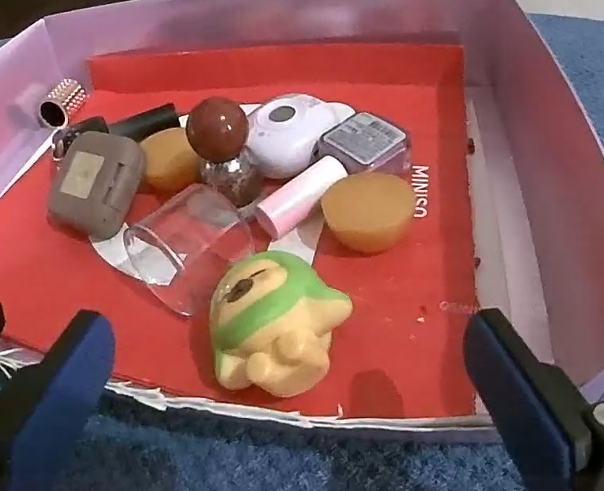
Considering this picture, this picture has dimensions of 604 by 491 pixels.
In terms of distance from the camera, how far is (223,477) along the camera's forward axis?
140mm

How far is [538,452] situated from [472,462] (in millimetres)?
67

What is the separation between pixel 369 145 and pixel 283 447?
13.3cm

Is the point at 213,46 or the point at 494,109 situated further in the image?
the point at 213,46

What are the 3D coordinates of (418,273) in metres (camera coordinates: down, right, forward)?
(0.011, 0.045, 0.183)

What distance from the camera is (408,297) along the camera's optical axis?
176 mm

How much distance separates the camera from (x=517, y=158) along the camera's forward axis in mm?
216

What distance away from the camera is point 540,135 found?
180mm

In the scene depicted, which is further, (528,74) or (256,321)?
(528,74)

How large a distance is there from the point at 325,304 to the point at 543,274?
0.091 m

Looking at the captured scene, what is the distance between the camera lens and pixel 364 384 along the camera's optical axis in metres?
0.154

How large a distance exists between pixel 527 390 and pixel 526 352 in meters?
0.012

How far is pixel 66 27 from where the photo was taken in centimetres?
28.9

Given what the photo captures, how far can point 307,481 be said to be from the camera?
0.451ft

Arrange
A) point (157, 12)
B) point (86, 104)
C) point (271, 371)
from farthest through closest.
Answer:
point (86, 104) > point (157, 12) > point (271, 371)

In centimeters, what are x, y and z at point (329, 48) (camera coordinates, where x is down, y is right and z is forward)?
(-11.6, 1.7, 27.0)

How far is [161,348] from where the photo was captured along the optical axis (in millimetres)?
174

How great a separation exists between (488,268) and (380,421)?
3.76 inches

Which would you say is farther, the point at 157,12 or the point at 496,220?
the point at 157,12

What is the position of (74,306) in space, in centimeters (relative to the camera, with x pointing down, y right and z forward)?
(2.8, -9.6, 19.0)

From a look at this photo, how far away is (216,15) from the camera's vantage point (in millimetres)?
271

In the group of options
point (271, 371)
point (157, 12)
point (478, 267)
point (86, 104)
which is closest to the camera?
point (271, 371)

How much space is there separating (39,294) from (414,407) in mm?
163
